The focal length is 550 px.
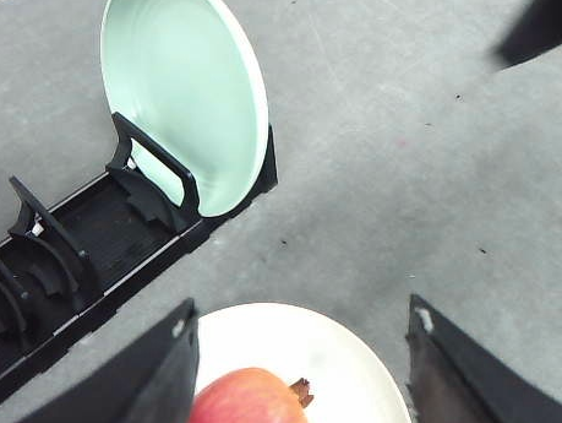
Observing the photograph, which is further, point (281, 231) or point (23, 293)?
point (281, 231)

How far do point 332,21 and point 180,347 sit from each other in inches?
24.14

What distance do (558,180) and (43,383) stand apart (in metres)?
0.464

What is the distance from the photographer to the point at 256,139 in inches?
15.77

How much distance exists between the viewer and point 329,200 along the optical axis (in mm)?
509

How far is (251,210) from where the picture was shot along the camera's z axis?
0.508 meters

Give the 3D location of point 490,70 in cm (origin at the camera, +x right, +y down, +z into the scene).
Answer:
(22.9, -15.4, 59.4)

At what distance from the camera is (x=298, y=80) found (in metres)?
0.603

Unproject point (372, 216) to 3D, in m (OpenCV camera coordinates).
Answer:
(0.082, 0.004, 0.495)

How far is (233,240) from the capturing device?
491 mm

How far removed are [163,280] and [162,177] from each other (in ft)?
0.297

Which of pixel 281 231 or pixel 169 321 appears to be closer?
pixel 169 321

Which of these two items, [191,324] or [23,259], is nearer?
[191,324]

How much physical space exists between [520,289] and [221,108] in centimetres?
28.2

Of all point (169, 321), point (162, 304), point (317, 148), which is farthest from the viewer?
point (317, 148)

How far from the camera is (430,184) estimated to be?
1.678 feet

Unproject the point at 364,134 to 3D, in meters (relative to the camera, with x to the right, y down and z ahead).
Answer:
(0.084, -0.078, 0.552)

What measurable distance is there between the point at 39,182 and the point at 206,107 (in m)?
0.195

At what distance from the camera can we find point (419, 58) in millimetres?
612

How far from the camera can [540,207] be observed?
489 millimetres

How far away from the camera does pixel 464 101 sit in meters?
0.570

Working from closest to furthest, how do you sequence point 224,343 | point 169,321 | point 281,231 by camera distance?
point 169,321
point 224,343
point 281,231

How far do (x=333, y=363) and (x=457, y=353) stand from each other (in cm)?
32.9
